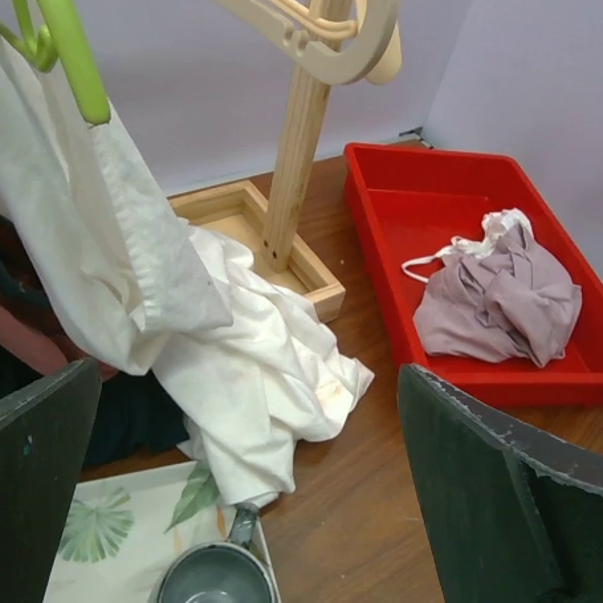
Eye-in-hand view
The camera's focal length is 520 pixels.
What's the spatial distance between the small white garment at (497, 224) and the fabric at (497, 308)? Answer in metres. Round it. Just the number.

0.21

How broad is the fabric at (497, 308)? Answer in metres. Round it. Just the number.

0.19

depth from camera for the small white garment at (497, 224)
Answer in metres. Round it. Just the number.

0.76

